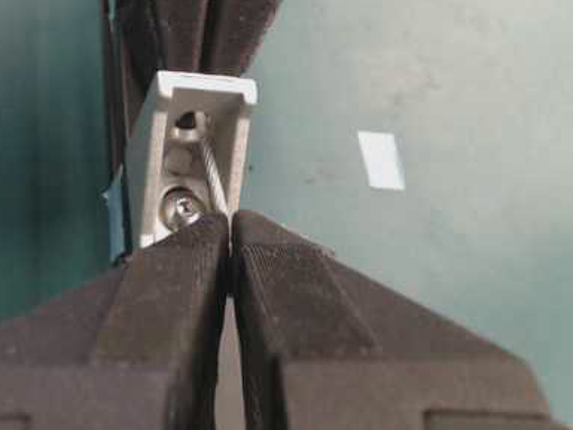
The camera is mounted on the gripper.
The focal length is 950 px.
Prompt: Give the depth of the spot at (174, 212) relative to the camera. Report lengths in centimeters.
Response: 18.2 centimeters

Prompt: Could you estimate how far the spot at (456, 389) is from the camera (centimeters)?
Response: 6.5 centimeters

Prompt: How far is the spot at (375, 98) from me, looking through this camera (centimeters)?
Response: 27.1 centimeters

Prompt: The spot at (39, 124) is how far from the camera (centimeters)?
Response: 22.9 centimeters

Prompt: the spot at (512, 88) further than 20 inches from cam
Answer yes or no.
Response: no

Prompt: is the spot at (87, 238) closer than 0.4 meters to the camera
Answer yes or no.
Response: yes

